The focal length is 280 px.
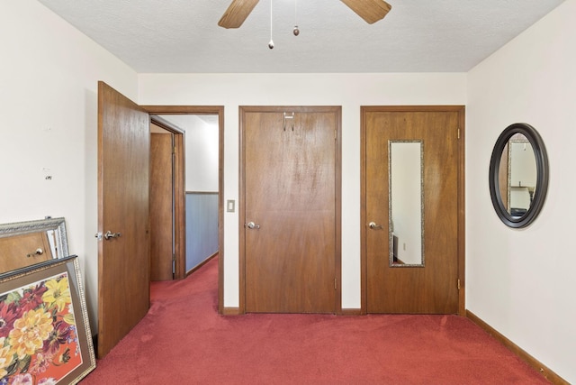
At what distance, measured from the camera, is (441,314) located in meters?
2.76

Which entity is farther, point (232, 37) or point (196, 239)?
point (196, 239)

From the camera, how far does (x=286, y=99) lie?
2.76 meters

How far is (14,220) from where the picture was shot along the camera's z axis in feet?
5.31

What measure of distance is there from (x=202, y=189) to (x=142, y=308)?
7.48 ft

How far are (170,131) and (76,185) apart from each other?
1.77 m

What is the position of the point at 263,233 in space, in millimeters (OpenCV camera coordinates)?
(-244, 408, 2789)

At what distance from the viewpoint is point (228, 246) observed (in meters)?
2.78

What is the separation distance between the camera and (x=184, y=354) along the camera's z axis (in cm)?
210

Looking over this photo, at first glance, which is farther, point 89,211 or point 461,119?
point 461,119

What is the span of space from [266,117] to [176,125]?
153 centimetres

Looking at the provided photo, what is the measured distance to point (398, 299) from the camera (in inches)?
109

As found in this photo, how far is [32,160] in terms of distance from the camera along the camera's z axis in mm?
1713

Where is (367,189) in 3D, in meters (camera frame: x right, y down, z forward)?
(0.78, -0.03, 2.76)

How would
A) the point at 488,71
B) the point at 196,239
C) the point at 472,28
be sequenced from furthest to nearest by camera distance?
the point at 196,239
the point at 488,71
the point at 472,28

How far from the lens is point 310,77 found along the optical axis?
9.07 ft

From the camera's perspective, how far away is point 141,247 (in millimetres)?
2615

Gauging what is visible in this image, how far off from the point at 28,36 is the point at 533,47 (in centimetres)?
326

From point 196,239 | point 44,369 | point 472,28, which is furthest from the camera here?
point 196,239

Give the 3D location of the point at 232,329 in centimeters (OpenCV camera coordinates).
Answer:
(-48, 120, 248)

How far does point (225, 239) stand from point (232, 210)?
0.95 feet

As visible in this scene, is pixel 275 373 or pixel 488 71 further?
pixel 488 71

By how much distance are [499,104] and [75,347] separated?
3542 mm
